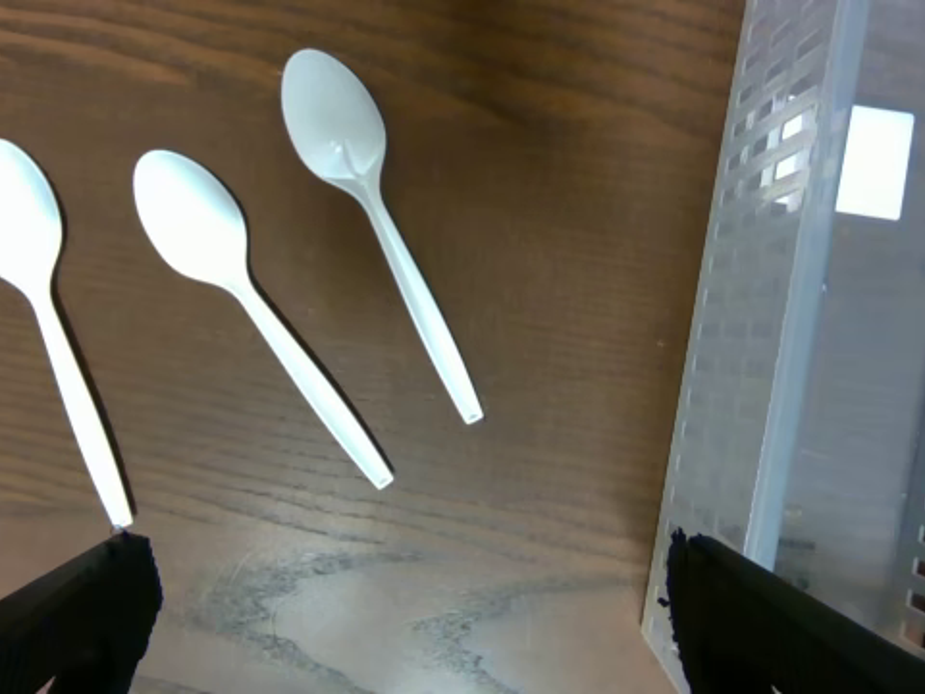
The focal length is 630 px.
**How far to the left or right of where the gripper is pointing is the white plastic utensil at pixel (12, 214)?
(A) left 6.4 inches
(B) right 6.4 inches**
(A)

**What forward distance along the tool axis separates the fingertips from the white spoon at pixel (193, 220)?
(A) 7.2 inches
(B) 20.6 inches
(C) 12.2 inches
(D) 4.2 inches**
(A)

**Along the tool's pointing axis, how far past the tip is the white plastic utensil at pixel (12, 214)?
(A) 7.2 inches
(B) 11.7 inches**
(A)

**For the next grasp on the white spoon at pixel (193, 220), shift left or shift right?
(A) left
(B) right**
(A)

